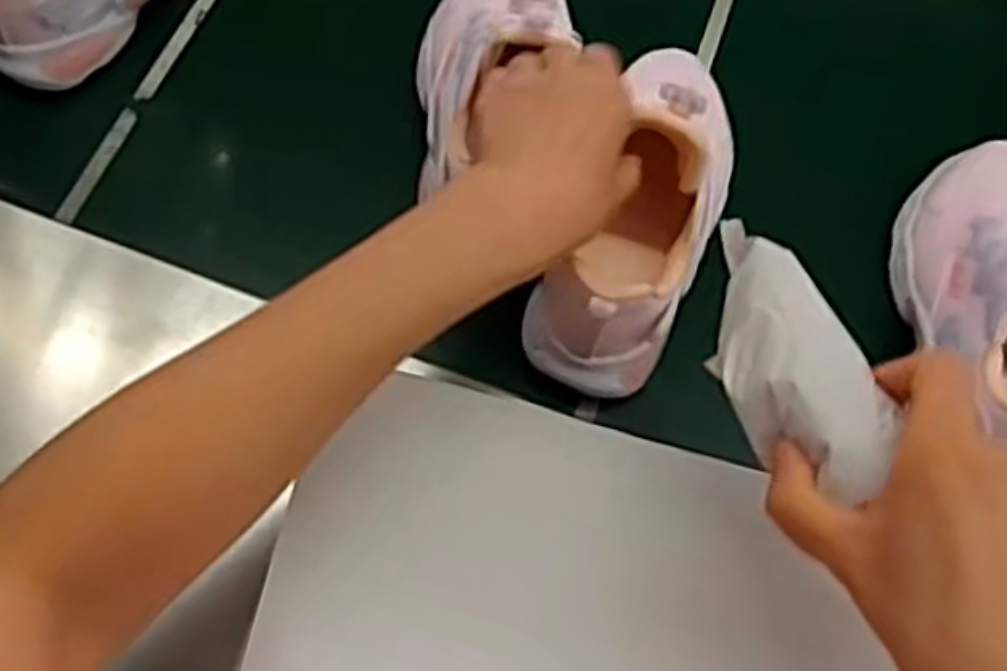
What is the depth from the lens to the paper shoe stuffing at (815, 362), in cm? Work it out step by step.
Edges: (720, 223), (889, 476)
Actual size parallel to the image plane ≈ 11.8 cm
Size in pixels = √((889 - 720)² + (476 - 223)²) = 304 px
Focal length ≈ 1030 px
Distance from the camera = focal length × actual size / size in pixels = 1030 × 11.8 / 304 = 40.0 cm
